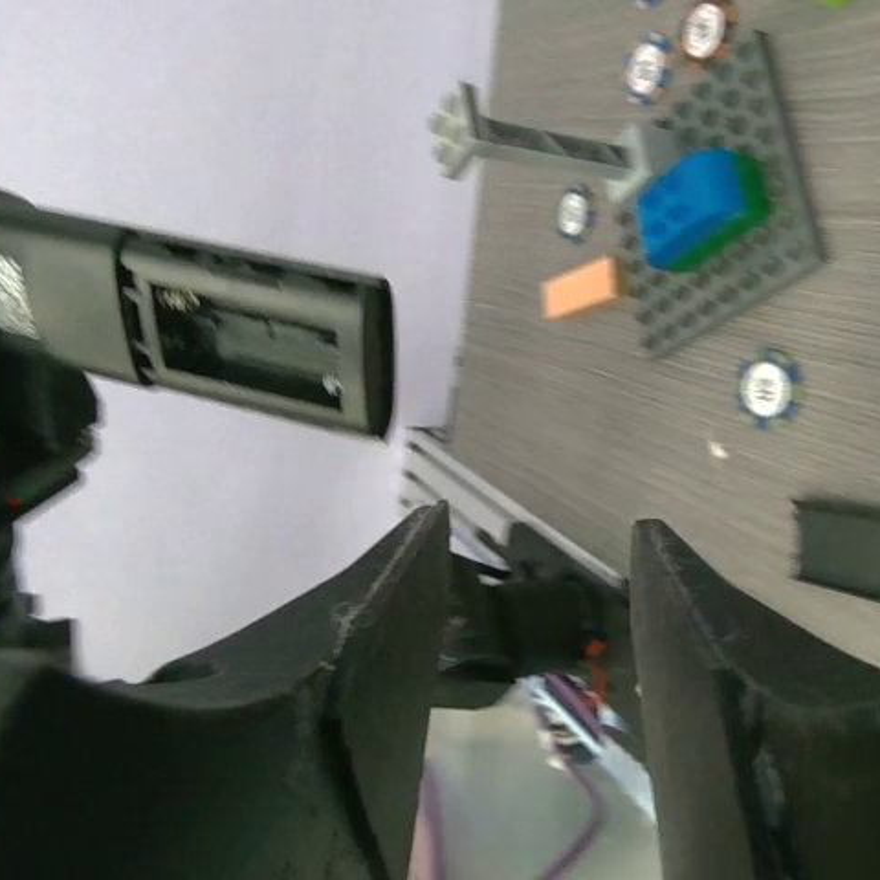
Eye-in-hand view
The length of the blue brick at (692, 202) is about 0.057 meters.
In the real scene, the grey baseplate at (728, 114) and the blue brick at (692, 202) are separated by 0.067 meters, point to point.
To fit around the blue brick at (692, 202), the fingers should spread 0.037 meters.
